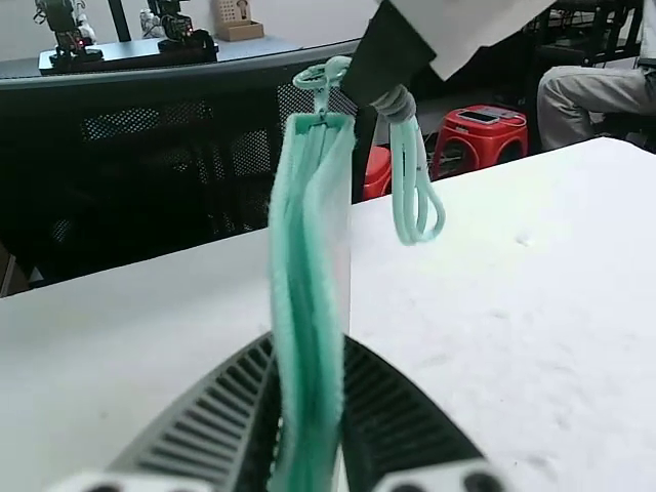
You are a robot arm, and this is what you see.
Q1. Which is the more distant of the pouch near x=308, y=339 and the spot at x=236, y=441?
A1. pouch near x=308, y=339

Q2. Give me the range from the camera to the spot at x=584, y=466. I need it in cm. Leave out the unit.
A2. 26.6

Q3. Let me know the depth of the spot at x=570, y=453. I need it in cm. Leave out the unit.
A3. 27.3

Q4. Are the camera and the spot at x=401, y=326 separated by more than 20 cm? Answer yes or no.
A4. yes

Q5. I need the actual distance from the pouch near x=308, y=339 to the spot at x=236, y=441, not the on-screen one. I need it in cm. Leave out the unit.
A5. 3.3

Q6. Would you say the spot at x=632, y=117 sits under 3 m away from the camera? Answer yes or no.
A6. yes

